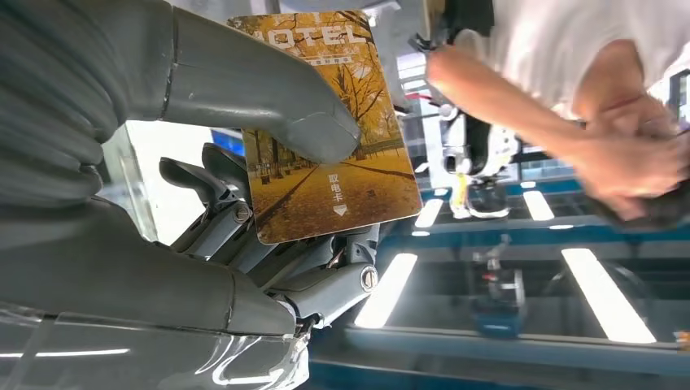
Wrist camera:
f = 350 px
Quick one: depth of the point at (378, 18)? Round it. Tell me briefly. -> Close to 3.5 meters.
